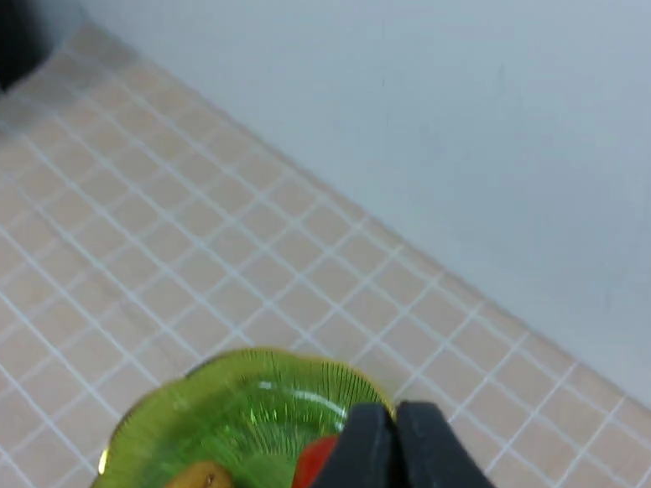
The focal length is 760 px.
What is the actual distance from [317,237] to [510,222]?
18.3cm

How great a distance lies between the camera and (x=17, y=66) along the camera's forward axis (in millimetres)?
1036

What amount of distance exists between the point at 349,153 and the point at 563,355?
9.74 inches

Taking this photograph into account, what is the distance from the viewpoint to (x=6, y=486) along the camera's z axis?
1.734 feet

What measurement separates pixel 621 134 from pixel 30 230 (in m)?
0.476

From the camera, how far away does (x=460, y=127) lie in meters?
0.534

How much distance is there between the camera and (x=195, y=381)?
564 millimetres

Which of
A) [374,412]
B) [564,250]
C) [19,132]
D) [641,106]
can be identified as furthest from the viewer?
[19,132]

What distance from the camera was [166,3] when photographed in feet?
2.290

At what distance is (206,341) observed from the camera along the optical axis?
1.986 ft

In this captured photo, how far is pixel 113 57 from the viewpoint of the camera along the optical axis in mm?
785

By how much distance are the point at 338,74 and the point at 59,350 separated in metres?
0.302

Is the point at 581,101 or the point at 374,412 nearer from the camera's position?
the point at 374,412

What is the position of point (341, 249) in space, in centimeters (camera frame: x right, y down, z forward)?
(1.4, 0.5, 66.9)

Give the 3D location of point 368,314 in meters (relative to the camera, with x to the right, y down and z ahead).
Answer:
(0.036, 0.059, 0.633)

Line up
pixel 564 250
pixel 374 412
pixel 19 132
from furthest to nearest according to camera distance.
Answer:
1. pixel 19 132
2. pixel 564 250
3. pixel 374 412

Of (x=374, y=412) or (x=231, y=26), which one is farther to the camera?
(x=231, y=26)

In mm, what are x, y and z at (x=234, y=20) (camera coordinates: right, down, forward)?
(-75, -186, 639)

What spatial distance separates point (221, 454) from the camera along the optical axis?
545mm

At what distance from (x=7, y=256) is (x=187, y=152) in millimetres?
183

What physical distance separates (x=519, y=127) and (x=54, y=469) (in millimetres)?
396

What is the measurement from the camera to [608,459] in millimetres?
576
